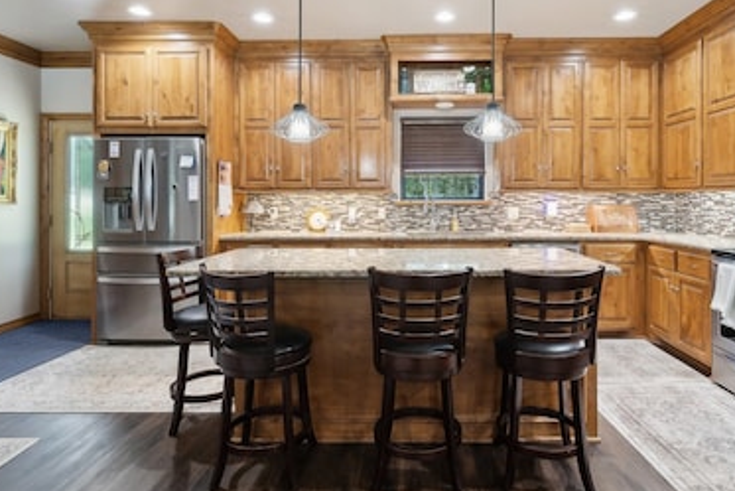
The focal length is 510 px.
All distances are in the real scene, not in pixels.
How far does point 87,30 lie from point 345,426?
4.17m

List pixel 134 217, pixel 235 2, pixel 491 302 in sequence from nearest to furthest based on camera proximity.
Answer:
1. pixel 491 302
2. pixel 235 2
3. pixel 134 217

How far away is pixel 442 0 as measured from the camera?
12.6 feet

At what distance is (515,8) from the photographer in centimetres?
393

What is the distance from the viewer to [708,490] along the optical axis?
90.4 inches

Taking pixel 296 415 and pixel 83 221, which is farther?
pixel 83 221

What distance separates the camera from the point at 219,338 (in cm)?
249

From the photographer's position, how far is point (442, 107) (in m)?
4.86

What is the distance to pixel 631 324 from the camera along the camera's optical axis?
459 cm

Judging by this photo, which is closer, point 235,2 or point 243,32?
point 235,2

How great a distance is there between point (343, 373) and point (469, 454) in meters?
0.78

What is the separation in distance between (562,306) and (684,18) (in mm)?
3556

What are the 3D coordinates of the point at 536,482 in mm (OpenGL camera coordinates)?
(812, -1101, -2456)

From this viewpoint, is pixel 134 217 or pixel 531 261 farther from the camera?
pixel 134 217

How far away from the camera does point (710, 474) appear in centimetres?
242

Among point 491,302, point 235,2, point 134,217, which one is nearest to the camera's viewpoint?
point 491,302

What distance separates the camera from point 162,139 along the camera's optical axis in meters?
4.68

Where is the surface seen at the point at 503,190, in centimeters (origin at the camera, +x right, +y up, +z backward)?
(140, 58, -502)

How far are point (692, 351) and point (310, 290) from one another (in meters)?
3.02

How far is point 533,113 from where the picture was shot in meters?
4.89

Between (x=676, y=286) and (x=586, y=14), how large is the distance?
94.7 inches

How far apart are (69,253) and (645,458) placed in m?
5.64

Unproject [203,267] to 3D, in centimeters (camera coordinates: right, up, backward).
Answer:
(-79, -9, -261)
